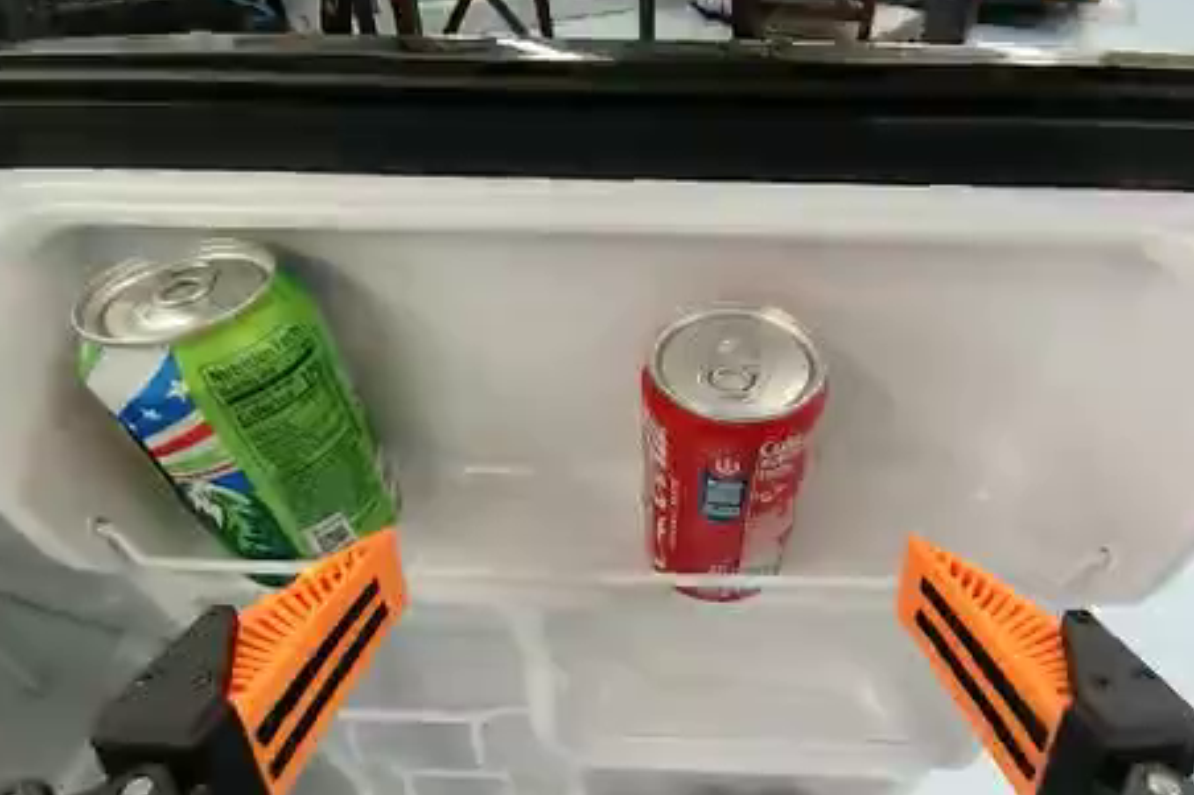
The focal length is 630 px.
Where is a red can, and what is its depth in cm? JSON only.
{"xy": [733, 447], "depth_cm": 18.0}
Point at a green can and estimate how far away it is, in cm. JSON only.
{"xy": [268, 413], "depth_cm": 19.0}
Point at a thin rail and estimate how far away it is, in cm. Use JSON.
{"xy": [521, 579], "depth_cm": 22.5}
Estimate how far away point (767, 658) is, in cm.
35.8
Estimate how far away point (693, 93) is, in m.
0.172
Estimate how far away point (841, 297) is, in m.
0.213
